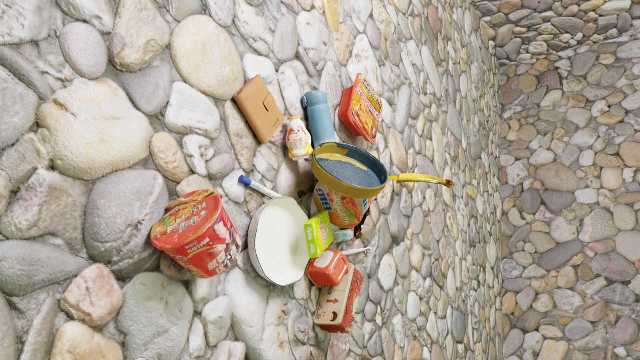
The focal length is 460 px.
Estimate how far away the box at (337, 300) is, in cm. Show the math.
Opposite edges: (350, 263), (334, 332)
Actual size ~ 18.5 cm
Apparent size = sqrt((350 - 334)**2 + (332 - 263)**2) = 71 px
Depth = focal length * actual size / apparent size = 460 * 18.5 / 71 = 119.9 cm
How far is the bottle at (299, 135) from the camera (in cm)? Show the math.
Opposite edges: (294, 116), (302, 159)
Actual size ~ 11.0 cm
Apparent size = sqrt((302 - 294)**2 + (159 - 116)**2) = 44 px
Depth = focal length * actual size / apparent size = 460 * 11.0 / 44 = 115.0 cm
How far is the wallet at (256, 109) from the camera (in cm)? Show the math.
Opposite edges: (244, 84), (274, 134)
Actual size ~ 13.5 cm
Apparent size = sqrt((274 - 244)**2 + (134 - 84)**2) = 58 px
Depth = focal length * actual size / apparent size = 460 * 13.5 / 58 = 107.1 cm
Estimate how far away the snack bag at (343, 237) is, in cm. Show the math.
Opposite edges: (333, 237), (354, 234)
Actual size ~ 5.9 cm
Apparent size = sqrt((354 - 333)**2 + (237 - 234)**2) = 21 px
Depth = focal length * actual size / apparent size = 460 * 5.9 / 21 = 129.2 cm
